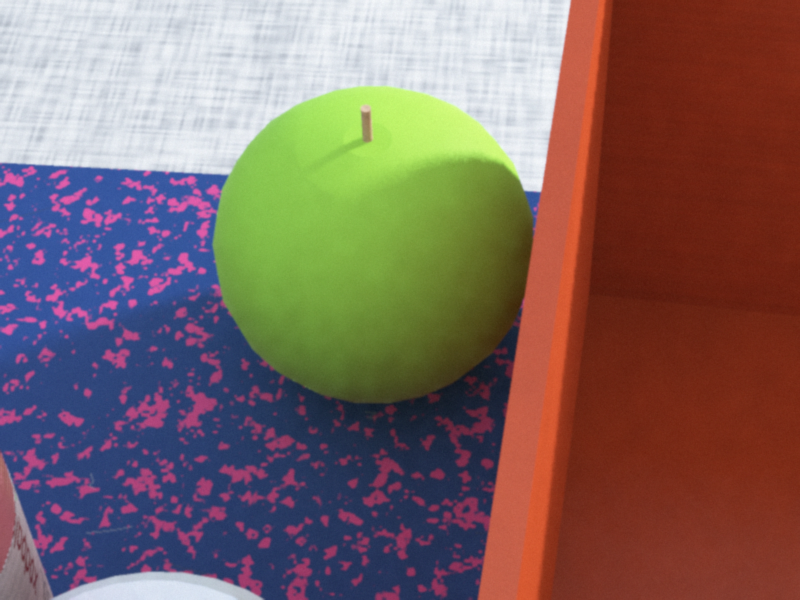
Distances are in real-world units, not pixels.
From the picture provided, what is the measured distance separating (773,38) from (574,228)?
122mm

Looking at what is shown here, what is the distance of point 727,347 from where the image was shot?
46.8 cm

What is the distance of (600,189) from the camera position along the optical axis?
1.475 ft

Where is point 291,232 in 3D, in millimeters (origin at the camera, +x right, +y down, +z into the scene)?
(-26, -16, 414)

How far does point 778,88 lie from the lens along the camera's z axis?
16.29 inches

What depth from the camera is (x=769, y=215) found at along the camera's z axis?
0.447 m

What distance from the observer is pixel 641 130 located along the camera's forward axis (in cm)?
43.1

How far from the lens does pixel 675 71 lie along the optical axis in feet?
1.362

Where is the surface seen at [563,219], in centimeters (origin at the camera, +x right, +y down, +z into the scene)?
(2.6, -1.3, 27.4)

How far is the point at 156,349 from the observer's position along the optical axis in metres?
0.478

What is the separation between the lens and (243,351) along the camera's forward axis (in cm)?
47.6

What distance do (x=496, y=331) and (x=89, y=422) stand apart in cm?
11.2

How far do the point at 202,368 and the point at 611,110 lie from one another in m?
0.131

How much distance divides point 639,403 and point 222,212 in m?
0.119

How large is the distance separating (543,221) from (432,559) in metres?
0.176

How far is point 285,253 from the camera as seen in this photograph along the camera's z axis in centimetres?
41.5

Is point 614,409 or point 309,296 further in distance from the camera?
point 614,409

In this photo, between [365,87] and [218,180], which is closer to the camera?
[365,87]

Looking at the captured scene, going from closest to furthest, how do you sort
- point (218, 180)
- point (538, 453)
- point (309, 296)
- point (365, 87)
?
point (538, 453), point (309, 296), point (365, 87), point (218, 180)

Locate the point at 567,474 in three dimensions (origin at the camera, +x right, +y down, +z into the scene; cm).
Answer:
(4.2, 4.4, 44.4)

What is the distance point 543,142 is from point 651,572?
1.034 m

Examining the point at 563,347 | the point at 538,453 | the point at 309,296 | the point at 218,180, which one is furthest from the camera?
the point at 218,180

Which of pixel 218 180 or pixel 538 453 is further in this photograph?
pixel 218 180
